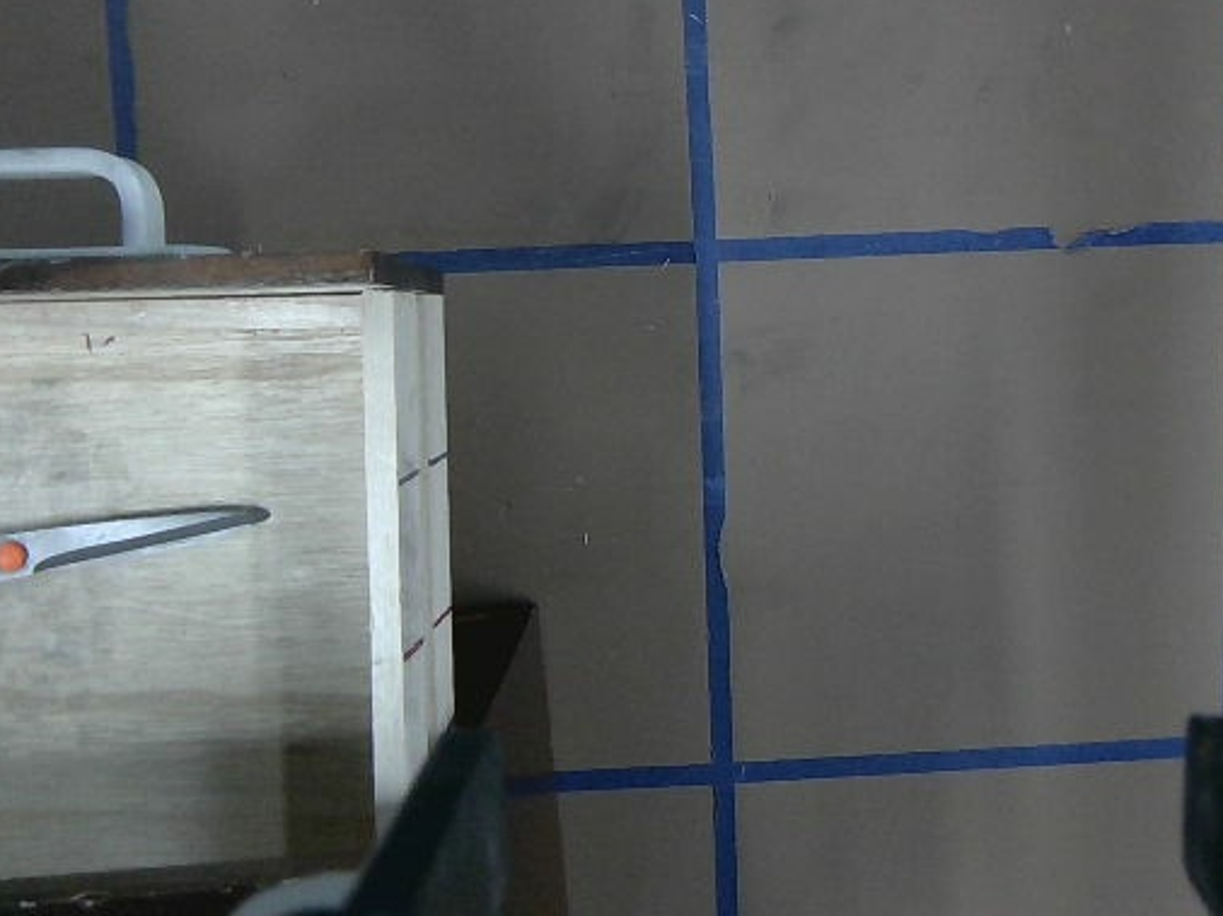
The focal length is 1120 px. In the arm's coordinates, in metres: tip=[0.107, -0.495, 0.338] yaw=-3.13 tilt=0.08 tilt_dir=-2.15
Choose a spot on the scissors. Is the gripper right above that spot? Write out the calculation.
Scissors: pixel (3, 554)
Spot straight below the gripper: (752, 442)
Error right in the image ≈ -0.249 m
Error up in the image ≈ -0.013 m
Image right, in the arm's axes = (cos(yaw), sin(yaw)) = (cos(-3.13), sin(-3.13)) = (-1.000, -0.012)
Image up, in the arm's axes = (-sin(yaw), cos(yaw)) = (0.012, -1.000)
Move = error right × image right + error up × image up = -0.249 × (-1.000, -0.012) + (-0.013) × (0.012, -1.000) = (0.249, 0.016) m
Goal = tip + move = (0.107, -0.495) + (0.249, 0.016) = (0.356, -0.479) m
Distance to move = √(0.249² + 0.016²) = 0.250 m
Lined up (within 0.02 m)? 0.250 ≥ 0.02, so no
